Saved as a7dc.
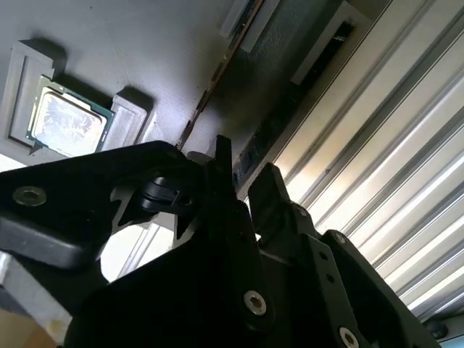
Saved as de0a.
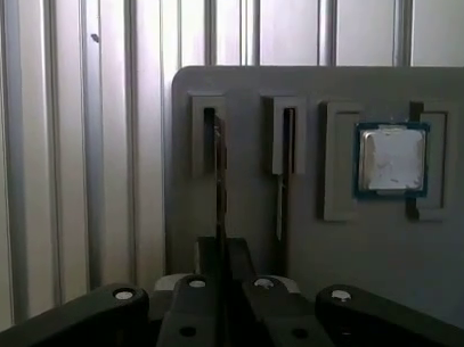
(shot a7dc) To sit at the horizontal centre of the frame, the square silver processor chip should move right.
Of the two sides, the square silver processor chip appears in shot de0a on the right.
